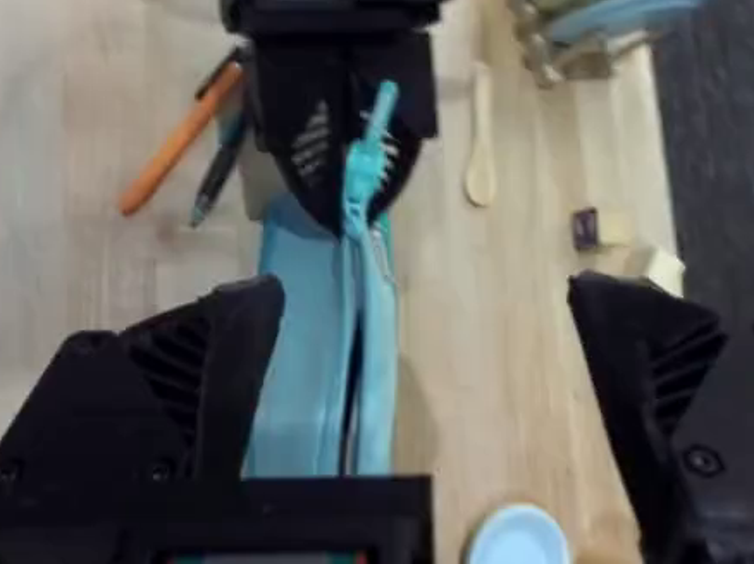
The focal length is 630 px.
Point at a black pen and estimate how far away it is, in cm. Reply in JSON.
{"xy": [233, 133], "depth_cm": 38.7}
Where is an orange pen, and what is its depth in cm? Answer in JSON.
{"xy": [136, 195], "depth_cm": 35.9}
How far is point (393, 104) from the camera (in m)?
0.302
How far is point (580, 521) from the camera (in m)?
0.454
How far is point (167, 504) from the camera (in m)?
0.102
